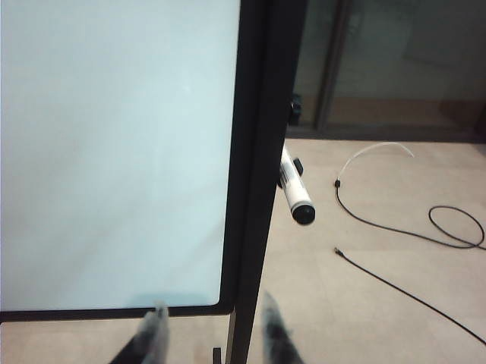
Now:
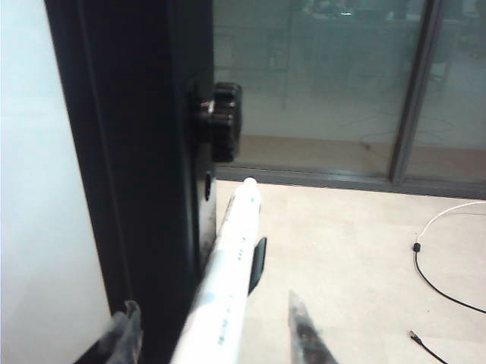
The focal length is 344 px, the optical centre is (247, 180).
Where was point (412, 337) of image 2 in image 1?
[336, 252]
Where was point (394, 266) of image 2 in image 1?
[320, 200]
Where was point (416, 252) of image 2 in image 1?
[337, 188]
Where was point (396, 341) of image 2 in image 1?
[325, 256]
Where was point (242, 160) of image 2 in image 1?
hidden
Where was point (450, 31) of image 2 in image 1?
out of view
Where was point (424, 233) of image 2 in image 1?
[343, 171]
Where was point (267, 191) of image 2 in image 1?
hidden
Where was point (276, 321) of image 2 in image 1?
hidden
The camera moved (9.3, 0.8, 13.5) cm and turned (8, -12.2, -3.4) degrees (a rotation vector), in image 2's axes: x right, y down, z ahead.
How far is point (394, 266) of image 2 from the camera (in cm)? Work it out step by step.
In image 1: (320, 200)
Lens distortion: small
Without the rotation = (320, 200) rotated by (-8, 12.2, 3.4) degrees = (401, 259)
Shift in x = 401 - 394 = 7 px, too small to triangulate
Depth ≈ 134.0 cm
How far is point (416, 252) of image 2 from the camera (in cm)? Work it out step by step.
In image 1: (337, 188)
Lens distortion: small
Without the rotation = (337, 188) rotated by (-8, 12.2, 3.4) degrees = (421, 248)
Shift in x = 421 - 416 = 5 px, too small to triangulate
Depth ≈ 141.1 cm
